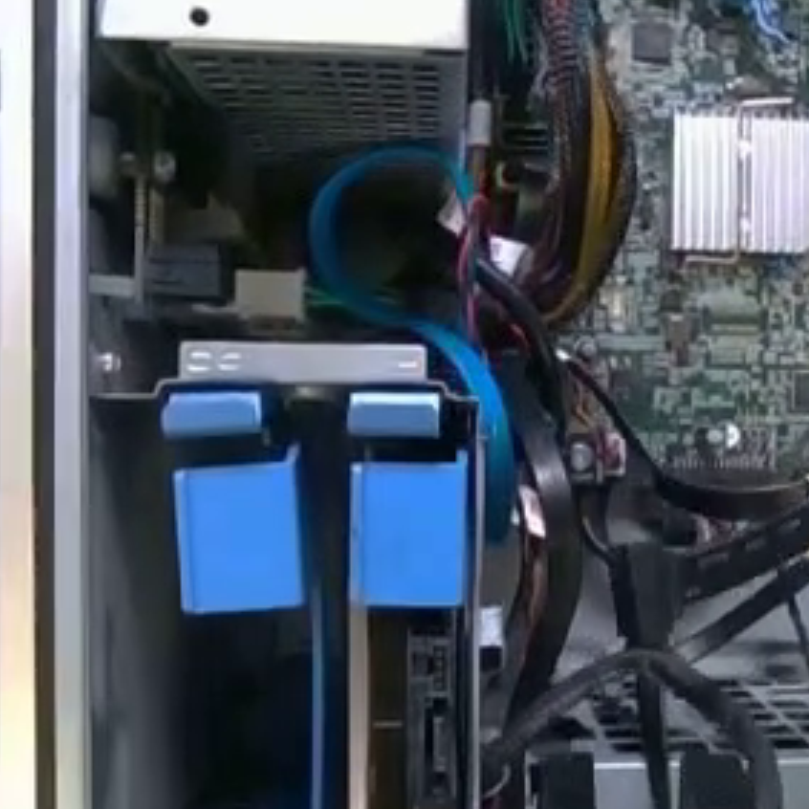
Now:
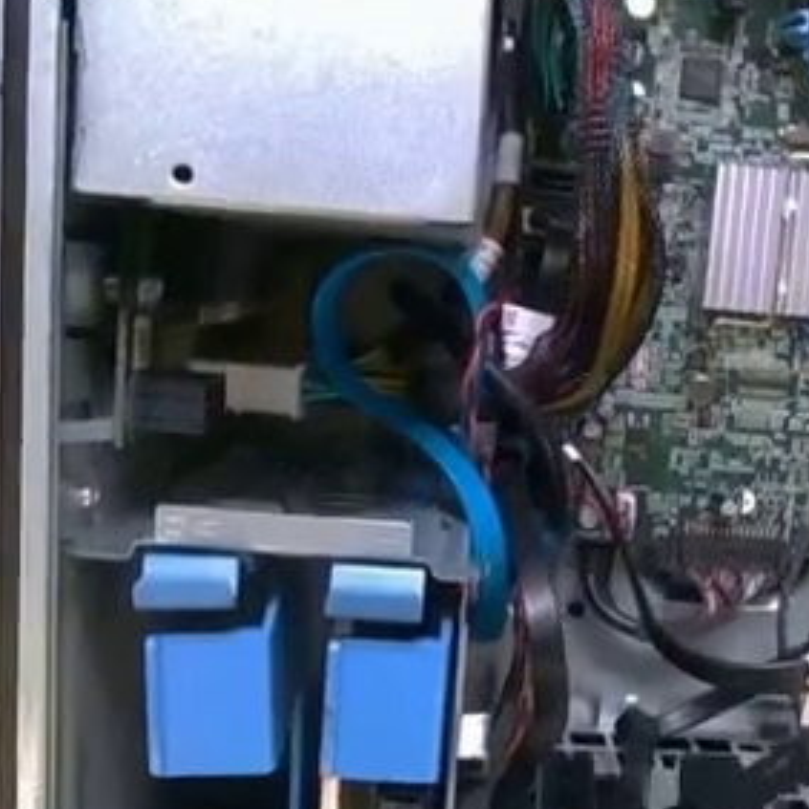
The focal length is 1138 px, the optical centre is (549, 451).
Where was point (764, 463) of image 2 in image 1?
[744, 397]
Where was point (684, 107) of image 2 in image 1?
[638, 68]
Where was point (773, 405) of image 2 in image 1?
[747, 340]
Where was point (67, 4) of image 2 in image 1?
out of view
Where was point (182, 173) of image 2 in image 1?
[198, 16]
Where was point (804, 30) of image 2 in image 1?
out of view
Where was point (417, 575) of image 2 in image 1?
[432, 397]
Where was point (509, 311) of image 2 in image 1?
[492, 242]
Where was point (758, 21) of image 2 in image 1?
out of view
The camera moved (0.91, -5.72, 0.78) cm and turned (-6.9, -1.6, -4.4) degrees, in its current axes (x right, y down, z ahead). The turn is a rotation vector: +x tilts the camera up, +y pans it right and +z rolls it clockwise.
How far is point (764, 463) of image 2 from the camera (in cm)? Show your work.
In image 1: (744, 397)
Lens distortion: small
With the camera's turn undone = (744, 397) rotated by (6.9, 1.6, 4.4) degrees = (788, 274)
Parallax in y = 274 - 463 = -189 px
Pixels from centre = 274 - 451 = -177 px
Depth = (focal length * move down - pixels from centre * move ahead) / parallax = (1138 * (-5.72) - (-177) * 0.78) / (-189) = (-6509.36 - (-138.06)) / (-189) = -6371.3 / (-189) = 33.7 cm
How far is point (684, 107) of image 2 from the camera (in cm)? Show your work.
In image 1: (638, 68)
Lens distortion: small
With the camera's turn undone = (638, 68) rotated by (6.9, 1.6, 4.4) degrees = (711, -83)
Parallax in y = -83 - 107 = -190 px
Pixels from centre = -83 - 451 = -534 px
Depth = (focal length * move down - pixels from centre * move ahead) / parallax = (1138 * (-5.72) - (-534) * 0.78) / (-190) = (-6509.36 - (-416.52)) / (-190) = -6092.84 / (-190) = 32.1 cm
